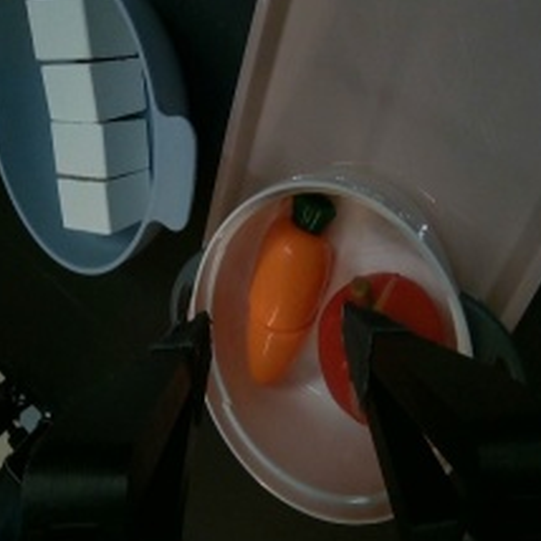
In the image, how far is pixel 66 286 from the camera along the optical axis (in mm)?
312

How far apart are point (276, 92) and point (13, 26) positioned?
0.154 m

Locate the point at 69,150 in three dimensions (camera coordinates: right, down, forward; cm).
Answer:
(-10.9, -4.9, 21.2)

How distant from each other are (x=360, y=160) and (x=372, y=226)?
0.079 feet

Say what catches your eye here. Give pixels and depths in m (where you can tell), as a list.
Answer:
- white pot (249,438)
- blue bowl (155,97): 0.168 m
- pink tray (413,84): 0.173 m
- carrot (281,297): 0.189 m

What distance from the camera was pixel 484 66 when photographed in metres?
0.161

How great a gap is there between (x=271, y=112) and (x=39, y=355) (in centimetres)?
28.7

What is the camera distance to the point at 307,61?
0.190 metres

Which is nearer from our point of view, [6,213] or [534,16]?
[534,16]

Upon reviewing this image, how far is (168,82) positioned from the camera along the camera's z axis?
0.592 ft

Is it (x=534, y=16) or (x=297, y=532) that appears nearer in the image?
(x=534, y=16)

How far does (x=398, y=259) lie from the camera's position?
7.37 inches

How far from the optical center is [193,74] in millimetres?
218

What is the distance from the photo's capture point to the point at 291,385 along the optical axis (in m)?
0.222

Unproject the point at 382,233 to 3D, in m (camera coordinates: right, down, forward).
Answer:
(0.053, -0.013, 0.188)

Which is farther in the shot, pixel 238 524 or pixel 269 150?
pixel 238 524

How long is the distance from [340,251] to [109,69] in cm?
13.5

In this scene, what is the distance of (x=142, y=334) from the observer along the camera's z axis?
0.945 feet
